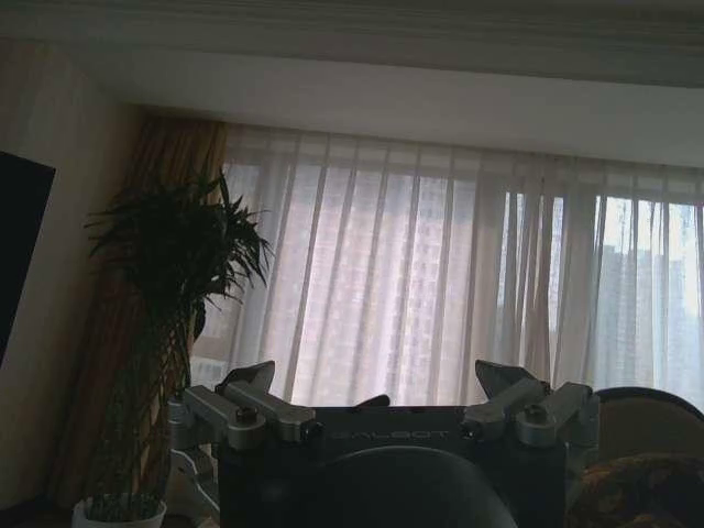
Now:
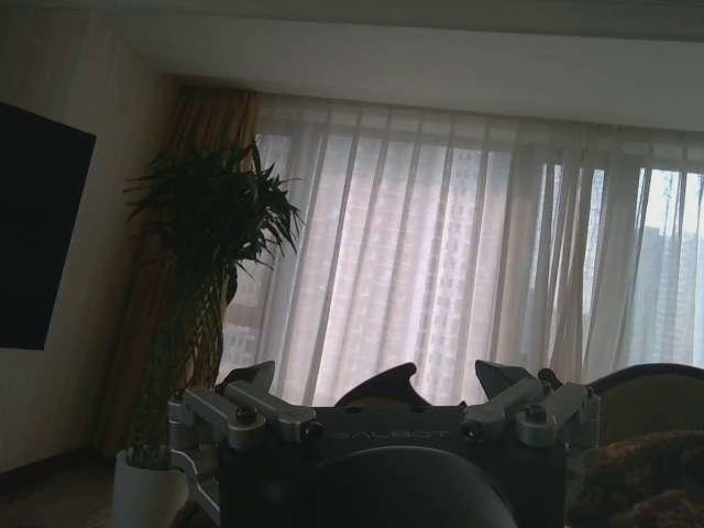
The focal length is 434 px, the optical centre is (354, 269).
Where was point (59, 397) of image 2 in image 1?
[10, 445]
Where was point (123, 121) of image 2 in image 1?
[85, 152]
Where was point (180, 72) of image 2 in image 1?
[145, 102]
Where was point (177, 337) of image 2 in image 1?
[142, 376]
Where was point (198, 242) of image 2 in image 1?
[164, 277]
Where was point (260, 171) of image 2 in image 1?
[228, 204]
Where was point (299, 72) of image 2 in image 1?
[267, 104]
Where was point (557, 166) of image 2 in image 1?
[519, 195]
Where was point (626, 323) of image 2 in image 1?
[591, 346]
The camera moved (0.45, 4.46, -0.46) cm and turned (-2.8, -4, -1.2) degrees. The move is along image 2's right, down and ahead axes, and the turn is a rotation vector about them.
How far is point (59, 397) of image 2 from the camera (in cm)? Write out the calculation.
Same point in image 1: (10, 445)
Lens distortion: small
Without the rotation = (10, 445) rotated by (2.8, 4, 1.2) degrees = (59, 406)
Shift in y = 406 - 397 = 9 px, too small to triangulate
Depth by eye ≈ 217.2 cm
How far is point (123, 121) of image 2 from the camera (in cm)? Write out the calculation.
Same point in image 1: (85, 152)
Lens distortion: small
Without the rotation = (85, 152) rotated by (2.8, 4, 1.2) degrees = (124, 129)
Shift in y = 129 - 121 = 8 px, too small to triangulate
Depth by eye ≈ 226.3 cm
